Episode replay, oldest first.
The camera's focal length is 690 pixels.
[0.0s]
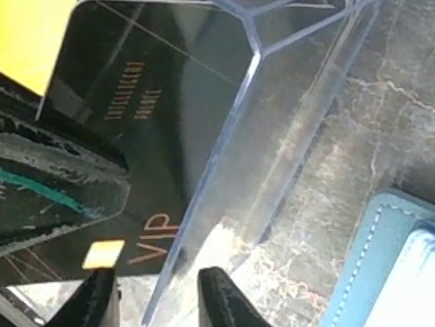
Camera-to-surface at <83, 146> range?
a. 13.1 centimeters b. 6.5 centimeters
a.
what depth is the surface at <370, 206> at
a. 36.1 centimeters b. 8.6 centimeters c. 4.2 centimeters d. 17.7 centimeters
d.
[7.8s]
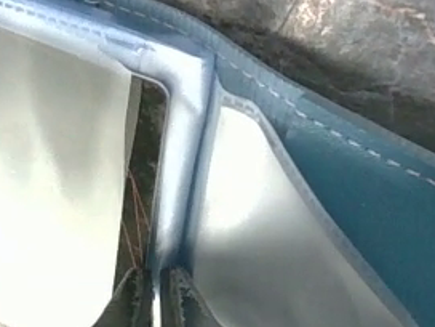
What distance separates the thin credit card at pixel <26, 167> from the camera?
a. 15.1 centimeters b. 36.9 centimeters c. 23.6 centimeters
a.
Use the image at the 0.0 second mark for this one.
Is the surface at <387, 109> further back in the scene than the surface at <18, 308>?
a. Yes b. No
b.
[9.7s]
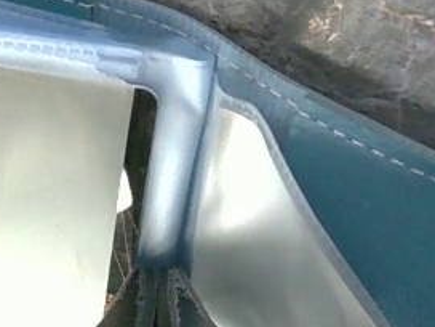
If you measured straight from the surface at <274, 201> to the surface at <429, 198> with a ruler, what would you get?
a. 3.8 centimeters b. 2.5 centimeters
b.
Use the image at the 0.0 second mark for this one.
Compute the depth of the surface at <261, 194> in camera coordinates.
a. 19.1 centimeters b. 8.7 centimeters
a.
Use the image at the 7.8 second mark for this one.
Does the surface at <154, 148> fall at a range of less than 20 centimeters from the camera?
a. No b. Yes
b.
